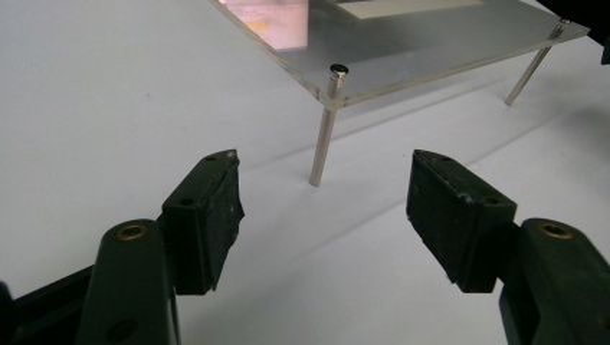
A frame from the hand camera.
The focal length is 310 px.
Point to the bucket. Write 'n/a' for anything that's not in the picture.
n/a

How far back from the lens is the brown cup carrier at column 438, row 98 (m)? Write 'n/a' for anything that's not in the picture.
n/a

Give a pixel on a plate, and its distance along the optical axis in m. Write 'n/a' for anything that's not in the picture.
column 403, row 49, 0.163 metres

